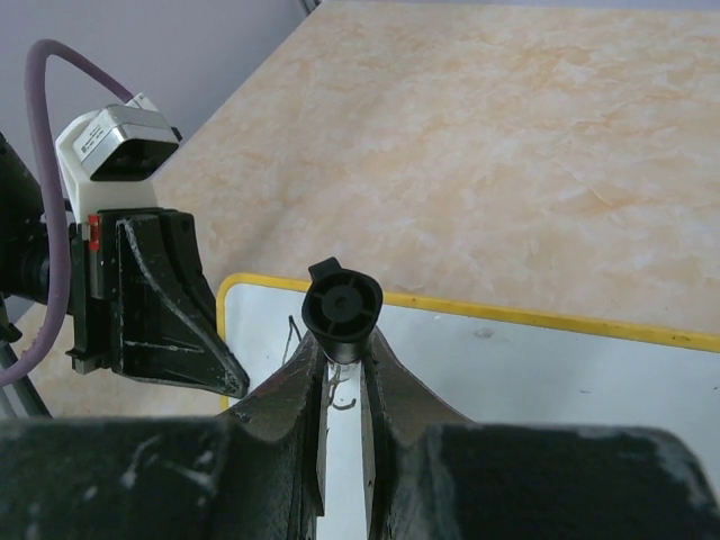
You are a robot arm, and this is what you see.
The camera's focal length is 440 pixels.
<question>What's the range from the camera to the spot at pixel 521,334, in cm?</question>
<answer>It's roughly 18 cm from the lens.</answer>
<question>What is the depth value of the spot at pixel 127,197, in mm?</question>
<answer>About 278 mm from the camera.</answer>
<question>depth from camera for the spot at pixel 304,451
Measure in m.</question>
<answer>Roughly 0.07 m.</answer>
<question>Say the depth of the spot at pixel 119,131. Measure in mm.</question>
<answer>Maybe 237 mm.</answer>
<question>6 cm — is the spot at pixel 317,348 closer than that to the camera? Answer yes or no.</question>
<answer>No.</answer>
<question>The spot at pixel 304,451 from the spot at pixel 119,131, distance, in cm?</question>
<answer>Roughly 23 cm.</answer>
